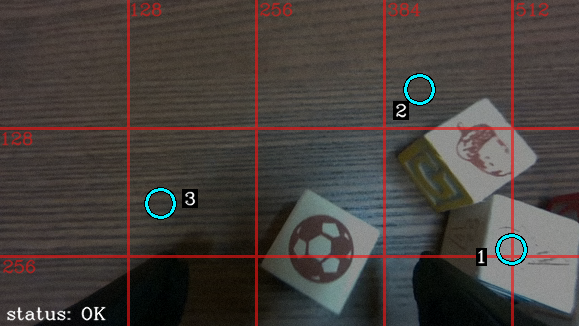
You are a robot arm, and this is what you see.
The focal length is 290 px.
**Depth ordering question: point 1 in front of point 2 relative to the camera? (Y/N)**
Y

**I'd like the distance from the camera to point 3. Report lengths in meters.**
0.132

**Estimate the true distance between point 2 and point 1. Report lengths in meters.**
0.083

